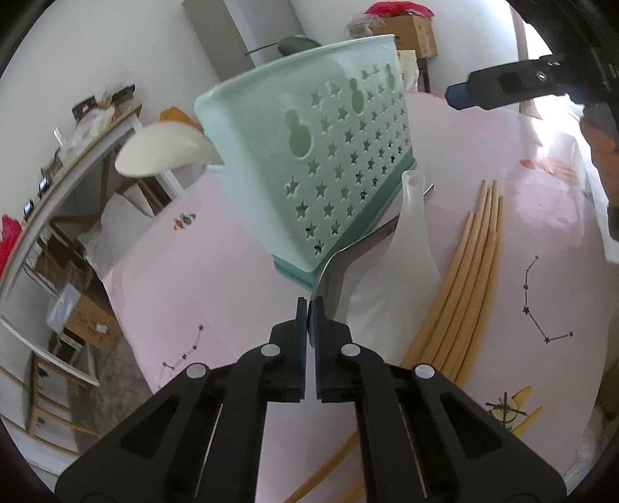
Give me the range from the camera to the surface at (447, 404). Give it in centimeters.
5.3 cm
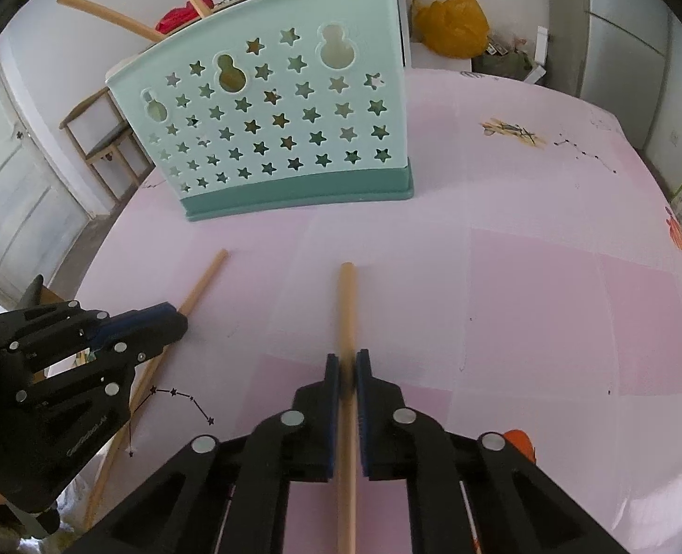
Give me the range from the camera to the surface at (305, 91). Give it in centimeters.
13.1 cm
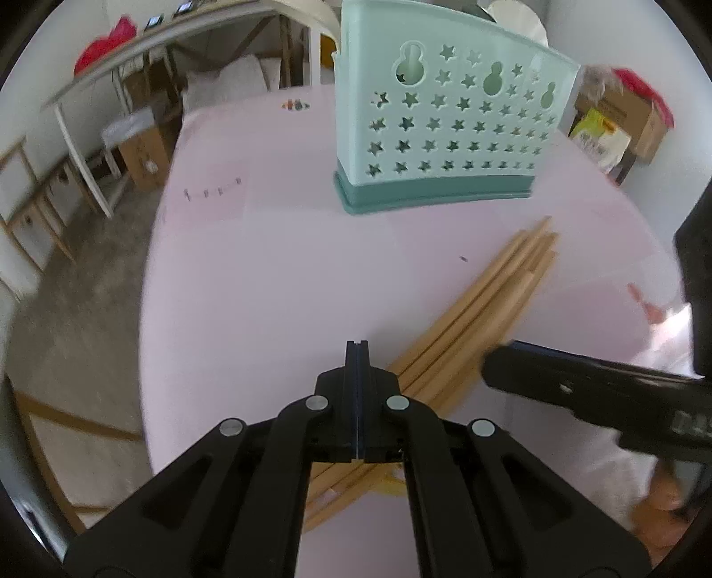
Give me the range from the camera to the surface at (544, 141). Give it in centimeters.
17.2 cm
